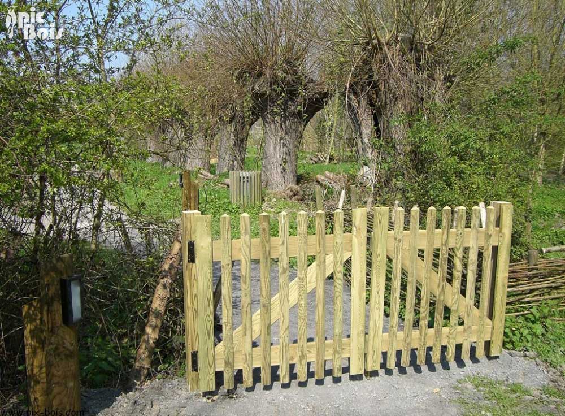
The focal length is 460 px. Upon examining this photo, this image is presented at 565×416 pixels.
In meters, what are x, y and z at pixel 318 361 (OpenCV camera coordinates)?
(0.27, 1.17, 3.51)

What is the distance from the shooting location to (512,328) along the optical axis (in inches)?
179

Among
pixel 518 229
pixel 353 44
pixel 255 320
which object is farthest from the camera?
pixel 353 44

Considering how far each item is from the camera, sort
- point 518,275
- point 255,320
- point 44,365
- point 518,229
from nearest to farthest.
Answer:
point 44,365
point 255,320
point 518,275
point 518,229

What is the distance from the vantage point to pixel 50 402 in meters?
2.73

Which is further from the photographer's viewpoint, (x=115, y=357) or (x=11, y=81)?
(x=115, y=357)

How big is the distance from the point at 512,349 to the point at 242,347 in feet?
8.61

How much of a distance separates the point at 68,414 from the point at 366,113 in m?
8.57

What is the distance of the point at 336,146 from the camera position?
10508 millimetres

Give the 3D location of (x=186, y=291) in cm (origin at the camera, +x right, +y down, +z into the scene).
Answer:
(-67, 58, 323)

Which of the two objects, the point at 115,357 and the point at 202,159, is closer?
the point at 115,357

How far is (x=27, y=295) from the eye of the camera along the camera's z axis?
3451 millimetres

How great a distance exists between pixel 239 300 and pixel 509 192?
3817 millimetres

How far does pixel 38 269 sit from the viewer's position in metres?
3.46

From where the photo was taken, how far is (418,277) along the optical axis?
520cm

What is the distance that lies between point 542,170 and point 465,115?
300 centimetres

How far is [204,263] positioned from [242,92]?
1032 centimetres

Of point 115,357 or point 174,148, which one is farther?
point 174,148

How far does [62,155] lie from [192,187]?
116 cm

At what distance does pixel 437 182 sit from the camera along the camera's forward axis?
6.49 meters

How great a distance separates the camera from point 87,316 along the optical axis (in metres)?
3.86

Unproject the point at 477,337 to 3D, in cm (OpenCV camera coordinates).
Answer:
(168, 111, 396)

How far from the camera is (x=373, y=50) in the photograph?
911 centimetres
